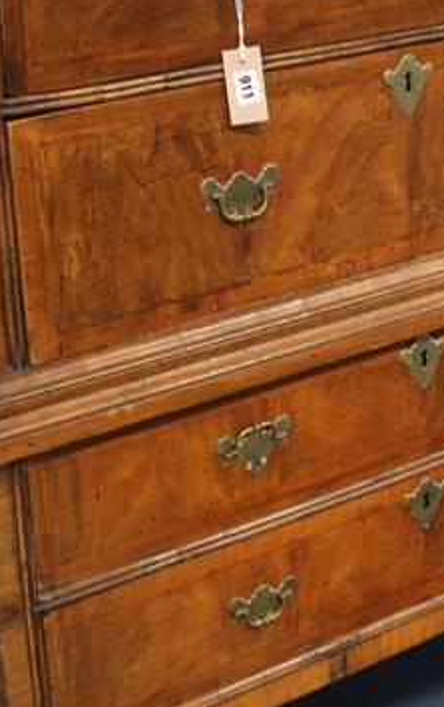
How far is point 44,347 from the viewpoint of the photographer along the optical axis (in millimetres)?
1719

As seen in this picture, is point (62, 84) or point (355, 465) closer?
point (62, 84)

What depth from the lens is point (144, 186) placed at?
5.64 ft

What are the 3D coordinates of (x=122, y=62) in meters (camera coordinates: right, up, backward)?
(-0.11, 0.31, -1.66)

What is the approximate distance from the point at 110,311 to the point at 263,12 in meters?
0.37

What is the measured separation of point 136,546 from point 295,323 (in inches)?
12.5

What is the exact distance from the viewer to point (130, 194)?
1712 millimetres

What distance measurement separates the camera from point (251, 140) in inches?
70.1

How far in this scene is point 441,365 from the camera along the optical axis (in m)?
2.04

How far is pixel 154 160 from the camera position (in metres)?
1.72

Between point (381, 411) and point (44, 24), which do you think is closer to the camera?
point (44, 24)

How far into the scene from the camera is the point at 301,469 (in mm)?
1952

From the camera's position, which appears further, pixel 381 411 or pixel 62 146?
pixel 381 411

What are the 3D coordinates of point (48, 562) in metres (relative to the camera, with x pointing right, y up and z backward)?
(-0.19, -0.23, -1.79)

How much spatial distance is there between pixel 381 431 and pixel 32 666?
0.52 meters

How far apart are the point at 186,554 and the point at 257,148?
1.60ft

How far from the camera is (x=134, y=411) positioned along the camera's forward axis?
1750 millimetres

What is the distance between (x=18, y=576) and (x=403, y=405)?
549 millimetres

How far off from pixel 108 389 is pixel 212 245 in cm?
20

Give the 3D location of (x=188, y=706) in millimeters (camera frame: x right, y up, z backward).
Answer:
(-41, -428, -1966)

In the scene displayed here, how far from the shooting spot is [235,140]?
177cm
